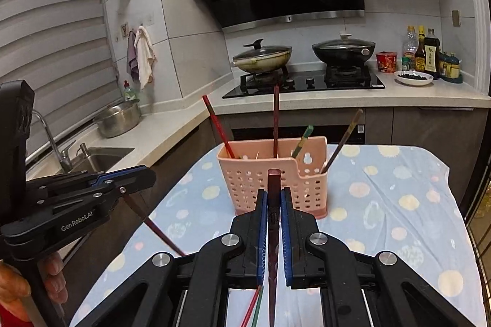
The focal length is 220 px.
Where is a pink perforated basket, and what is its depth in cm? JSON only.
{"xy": [246, 176], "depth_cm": 37.6}
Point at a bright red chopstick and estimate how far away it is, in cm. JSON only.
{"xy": [250, 309], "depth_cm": 25.5}
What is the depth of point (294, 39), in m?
1.288
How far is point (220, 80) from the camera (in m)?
1.336
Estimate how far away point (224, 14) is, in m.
1.195
